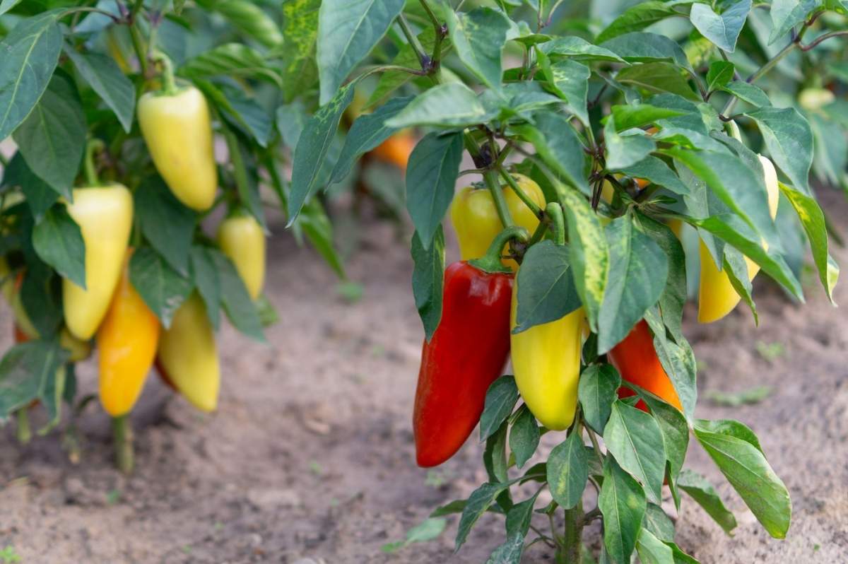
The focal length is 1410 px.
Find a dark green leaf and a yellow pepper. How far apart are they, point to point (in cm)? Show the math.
Dark green leaf: at (432, 182), depth: about 66.5 cm
Yellow pepper: at (126, 348), depth: about 97.5 cm
Offset in the image plane: about 22.9 cm
Depth offset = 97.5 - 66.5 = 31.0 cm
Straight-line distance = sqrt(offset in the image plane^2 + depth offset^2) = sqrt(22.9^2 + 31.0^2) = 38.5 cm
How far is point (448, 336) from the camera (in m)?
0.746
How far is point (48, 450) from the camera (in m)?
1.130
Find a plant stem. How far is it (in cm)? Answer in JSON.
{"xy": [123, 444], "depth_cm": 108.5}
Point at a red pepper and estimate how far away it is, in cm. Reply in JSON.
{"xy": [463, 353], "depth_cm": 74.4}
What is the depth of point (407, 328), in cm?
141.9
